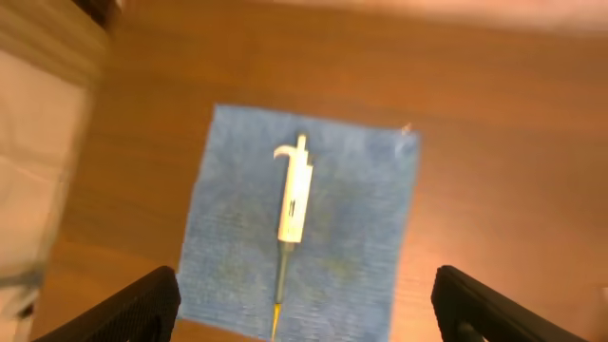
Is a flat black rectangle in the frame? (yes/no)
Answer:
No.
